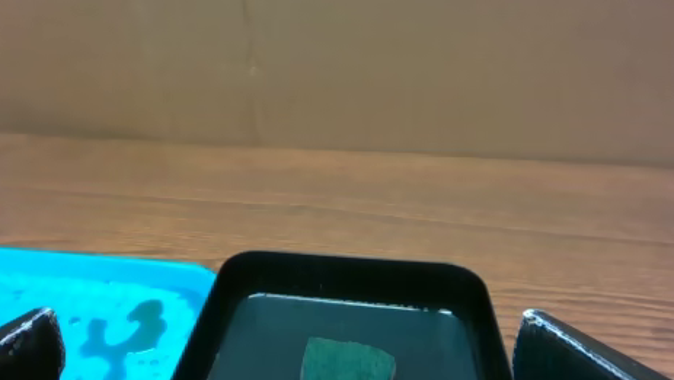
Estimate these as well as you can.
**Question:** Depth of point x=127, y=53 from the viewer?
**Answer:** I'd say 59.3 centimeters.

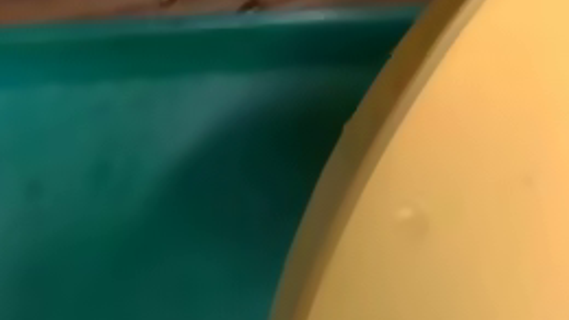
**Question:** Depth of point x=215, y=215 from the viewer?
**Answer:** I'd say 22.4 centimeters.

